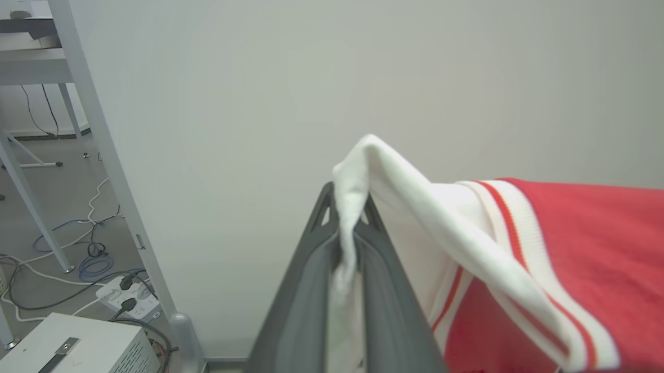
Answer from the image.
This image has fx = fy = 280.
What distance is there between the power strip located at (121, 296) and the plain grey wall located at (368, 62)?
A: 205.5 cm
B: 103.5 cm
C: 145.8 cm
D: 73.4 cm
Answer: B
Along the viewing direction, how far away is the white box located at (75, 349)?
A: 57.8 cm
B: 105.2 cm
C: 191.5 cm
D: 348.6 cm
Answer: A
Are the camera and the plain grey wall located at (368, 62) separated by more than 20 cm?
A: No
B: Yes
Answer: B
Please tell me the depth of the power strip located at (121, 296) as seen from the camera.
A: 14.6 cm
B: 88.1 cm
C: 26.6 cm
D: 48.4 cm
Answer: B
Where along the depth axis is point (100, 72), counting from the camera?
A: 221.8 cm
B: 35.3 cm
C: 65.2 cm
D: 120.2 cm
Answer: B
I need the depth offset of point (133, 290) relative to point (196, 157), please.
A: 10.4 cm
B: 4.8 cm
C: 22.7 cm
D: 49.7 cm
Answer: D
